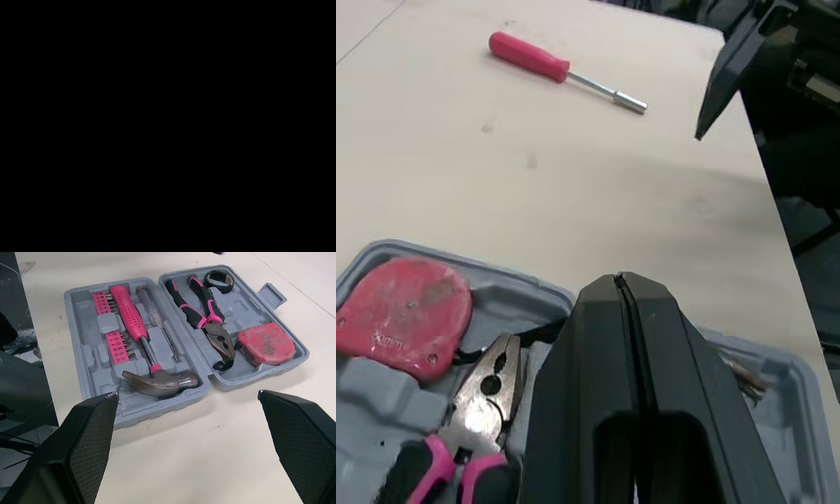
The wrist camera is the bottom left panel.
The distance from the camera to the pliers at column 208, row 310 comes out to 26.5 cm.
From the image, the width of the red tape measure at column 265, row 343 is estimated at 6.1 cm.
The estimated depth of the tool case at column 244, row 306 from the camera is 28.2 cm.
